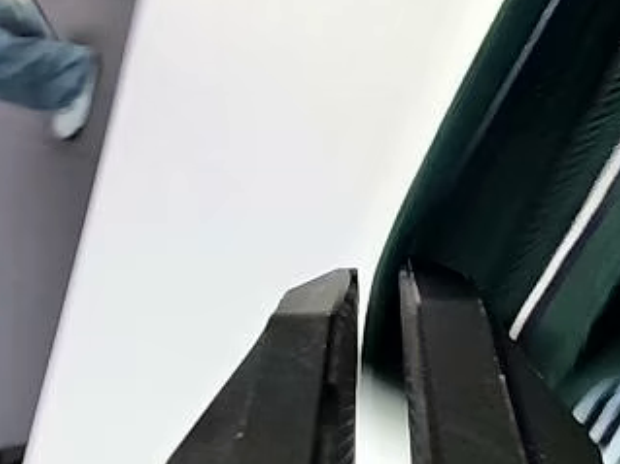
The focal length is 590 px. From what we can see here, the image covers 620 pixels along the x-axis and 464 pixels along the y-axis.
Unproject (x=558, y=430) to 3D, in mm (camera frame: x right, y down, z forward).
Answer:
(26, 21, 60)

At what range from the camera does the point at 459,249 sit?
0.10m

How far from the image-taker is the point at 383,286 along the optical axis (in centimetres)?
9.2

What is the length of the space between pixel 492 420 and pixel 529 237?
43mm

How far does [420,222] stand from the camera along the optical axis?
0.09m

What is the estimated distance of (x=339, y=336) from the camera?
72 mm

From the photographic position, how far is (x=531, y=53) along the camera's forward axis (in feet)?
0.32

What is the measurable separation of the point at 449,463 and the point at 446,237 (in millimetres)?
47

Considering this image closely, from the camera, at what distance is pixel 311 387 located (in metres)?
0.06

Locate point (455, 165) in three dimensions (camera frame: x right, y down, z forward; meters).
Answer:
(0.024, -0.011, 0.095)

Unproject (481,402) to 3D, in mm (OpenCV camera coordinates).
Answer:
(18, 18, 60)

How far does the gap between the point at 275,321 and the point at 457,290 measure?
2.5 centimetres

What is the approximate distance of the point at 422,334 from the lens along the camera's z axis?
0.07m

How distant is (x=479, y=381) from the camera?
63 millimetres

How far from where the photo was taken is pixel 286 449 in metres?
0.06
